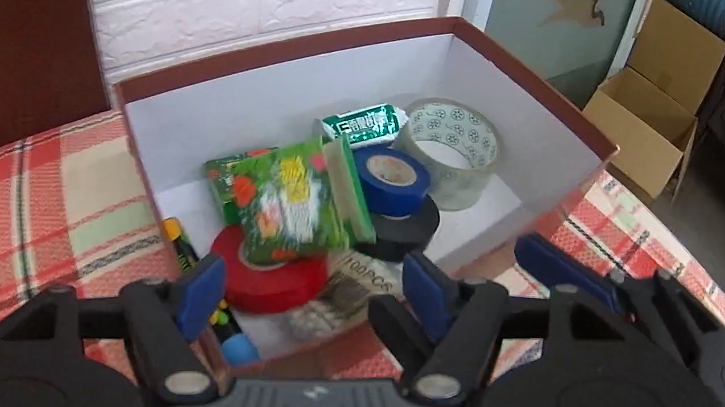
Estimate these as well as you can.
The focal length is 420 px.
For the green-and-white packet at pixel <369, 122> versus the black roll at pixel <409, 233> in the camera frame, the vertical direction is up.
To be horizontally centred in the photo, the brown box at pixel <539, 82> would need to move left.
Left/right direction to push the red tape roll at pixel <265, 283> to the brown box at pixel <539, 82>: right.
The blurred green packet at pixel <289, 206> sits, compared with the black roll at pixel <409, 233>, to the left in the photo.
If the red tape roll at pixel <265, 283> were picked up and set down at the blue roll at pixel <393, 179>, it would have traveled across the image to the right.
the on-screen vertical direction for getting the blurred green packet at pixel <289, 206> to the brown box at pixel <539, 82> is up
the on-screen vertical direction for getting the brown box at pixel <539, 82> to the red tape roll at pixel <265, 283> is down
